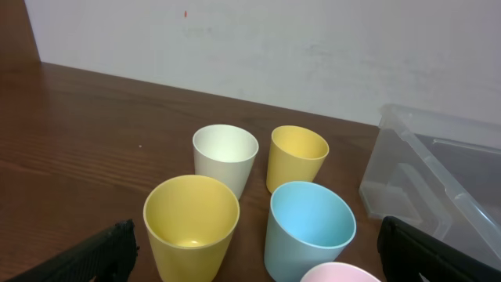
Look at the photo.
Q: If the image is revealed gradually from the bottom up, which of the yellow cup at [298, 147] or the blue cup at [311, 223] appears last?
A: the yellow cup
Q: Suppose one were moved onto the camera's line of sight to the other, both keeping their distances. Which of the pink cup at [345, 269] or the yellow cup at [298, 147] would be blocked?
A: the yellow cup
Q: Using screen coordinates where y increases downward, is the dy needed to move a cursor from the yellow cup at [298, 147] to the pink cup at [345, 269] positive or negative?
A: positive
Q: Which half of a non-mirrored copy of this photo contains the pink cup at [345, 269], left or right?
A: right
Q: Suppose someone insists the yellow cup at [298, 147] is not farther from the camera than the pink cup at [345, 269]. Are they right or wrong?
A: wrong
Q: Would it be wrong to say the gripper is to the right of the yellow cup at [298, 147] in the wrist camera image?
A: yes
